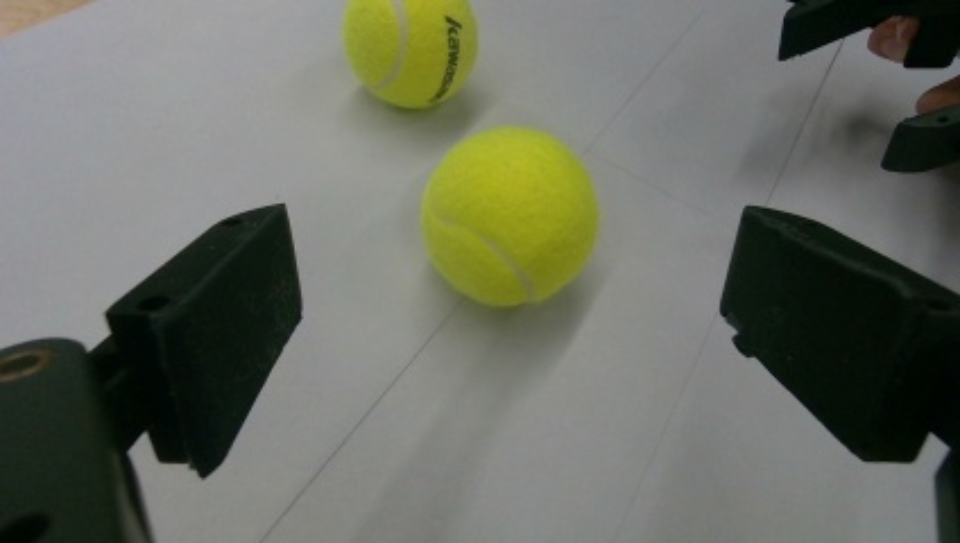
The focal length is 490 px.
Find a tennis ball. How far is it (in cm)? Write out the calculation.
Position in the image: (508, 207)
Edges: (447, 154), (572, 279)
Size in pixels = sqrt((572 - 447)**2 + (279 - 154)**2) = 177 px
Actual size ~ 6.2 cm
Depth = focal length * actual size / size in pixels = 490 * 6.2 / 177 = 17.2 cm
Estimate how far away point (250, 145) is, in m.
0.242
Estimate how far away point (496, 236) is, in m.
0.158
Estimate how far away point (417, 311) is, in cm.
19.9
